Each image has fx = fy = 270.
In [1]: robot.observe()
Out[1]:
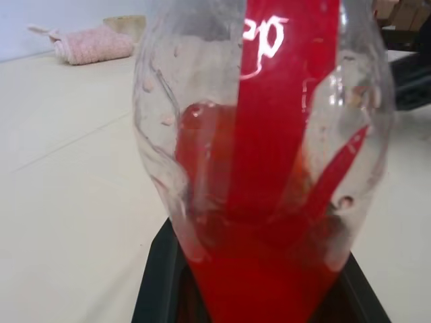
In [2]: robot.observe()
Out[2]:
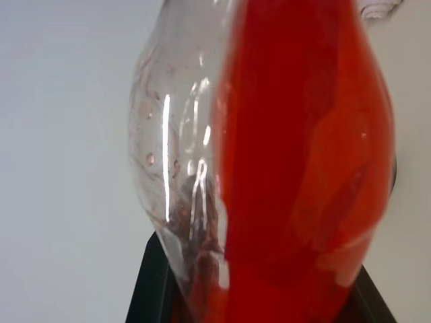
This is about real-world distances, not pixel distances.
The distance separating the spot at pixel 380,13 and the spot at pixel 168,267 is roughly 20.3 inches.
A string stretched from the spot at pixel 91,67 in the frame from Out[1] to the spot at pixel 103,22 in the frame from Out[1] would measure 9.3 inches.
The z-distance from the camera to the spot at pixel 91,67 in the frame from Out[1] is 17.7 inches.
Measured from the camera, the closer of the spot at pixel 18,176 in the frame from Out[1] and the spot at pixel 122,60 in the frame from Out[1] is the spot at pixel 18,176 in the frame from Out[1].
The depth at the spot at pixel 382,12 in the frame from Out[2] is 16.1 inches.
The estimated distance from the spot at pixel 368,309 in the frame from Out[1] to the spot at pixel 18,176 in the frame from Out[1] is 9.5 inches.
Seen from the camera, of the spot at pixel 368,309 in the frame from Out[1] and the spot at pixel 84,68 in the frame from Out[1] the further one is the spot at pixel 84,68 in the frame from Out[1].
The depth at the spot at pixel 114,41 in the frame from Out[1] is 19.3 inches.
